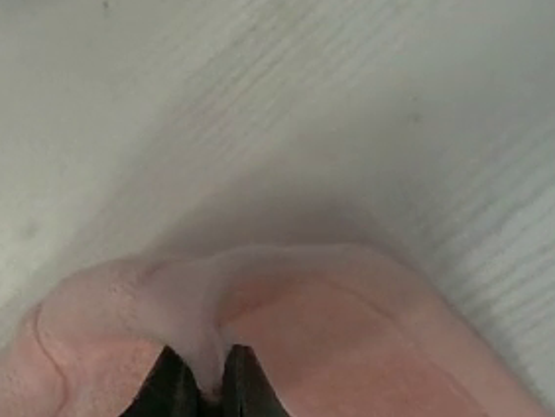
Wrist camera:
Q: Work out how far the spot at pixel [58, 12] is from the camera's viewpoint.
(1) 9.3 inches
(2) 4.8 inches
A: (1) 9.3 inches
Q: Quick one: depth of the spot at pixel [176, 146]?
(1) 5.5 inches
(2) 9.4 inches
A: (2) 9.4 inches
Q: Give an estimate of the distance between the spot at pixel [83, 185] and the spot at pixel [217, 219].
(1) 2.6 inches
(2) 1.7 inches
A: (2) 1.7 inches
Q: From the camera's point of view, is the spot at pixel [83, 185] more than 4.7 inches away?
(1) No
(2) Yes
A: (2) Yes
